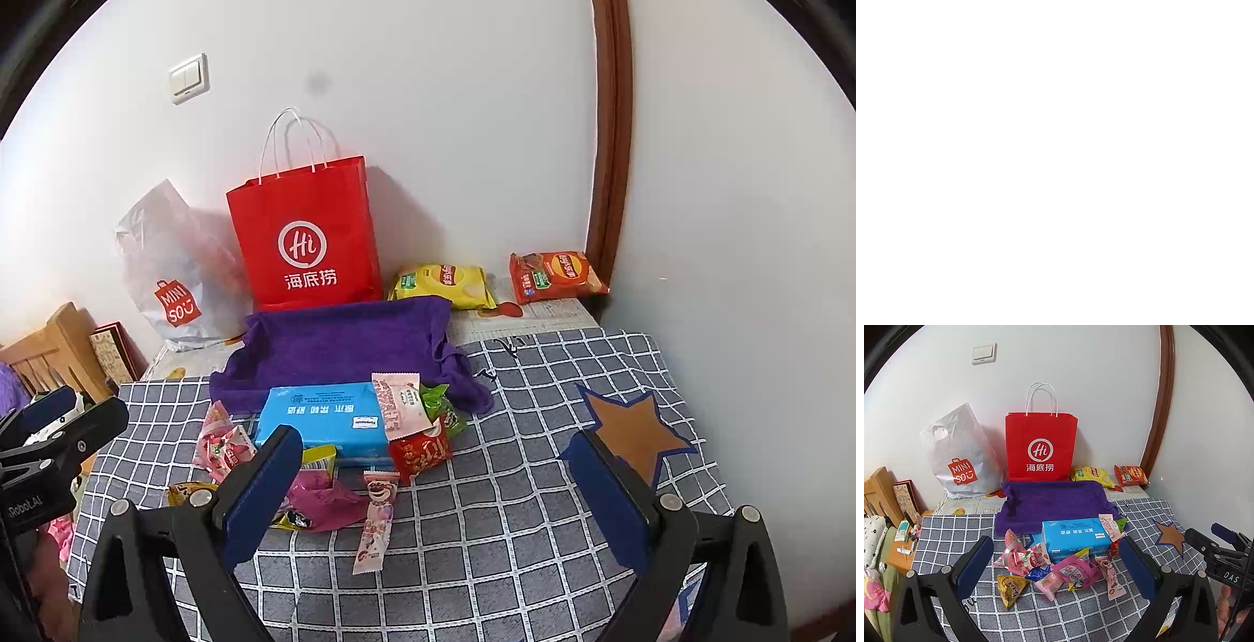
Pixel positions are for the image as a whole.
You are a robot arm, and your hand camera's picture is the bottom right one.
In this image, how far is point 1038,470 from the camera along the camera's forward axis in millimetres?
527

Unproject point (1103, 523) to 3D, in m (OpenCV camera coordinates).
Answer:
(0.116, 0.071, 0.354)

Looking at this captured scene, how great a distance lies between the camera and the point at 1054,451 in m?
0.49

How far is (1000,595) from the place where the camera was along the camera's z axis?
244 millimetres

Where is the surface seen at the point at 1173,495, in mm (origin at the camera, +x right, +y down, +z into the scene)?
(567, 3, 564)

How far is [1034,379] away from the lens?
410 mm

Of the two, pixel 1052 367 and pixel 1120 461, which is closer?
pixel 1052 367

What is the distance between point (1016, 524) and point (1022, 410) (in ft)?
1.30

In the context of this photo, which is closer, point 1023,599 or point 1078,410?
point 1023,599

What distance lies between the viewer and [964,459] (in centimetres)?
39.1

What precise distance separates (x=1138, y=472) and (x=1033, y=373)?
2.158 ft

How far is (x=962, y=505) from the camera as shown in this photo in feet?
1.47

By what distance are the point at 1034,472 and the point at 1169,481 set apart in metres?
0.64

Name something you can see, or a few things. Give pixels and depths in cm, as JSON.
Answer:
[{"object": "yellow triangle packet", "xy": [1010, 588], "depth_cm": 22.1}, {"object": "blue box", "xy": [1075, 535], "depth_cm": 33.3}]

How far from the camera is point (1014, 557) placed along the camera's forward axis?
0.28m

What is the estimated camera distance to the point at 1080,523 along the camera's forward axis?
361 mm

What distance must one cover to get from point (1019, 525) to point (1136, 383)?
728 mm

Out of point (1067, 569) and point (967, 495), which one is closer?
point (1067, 569)
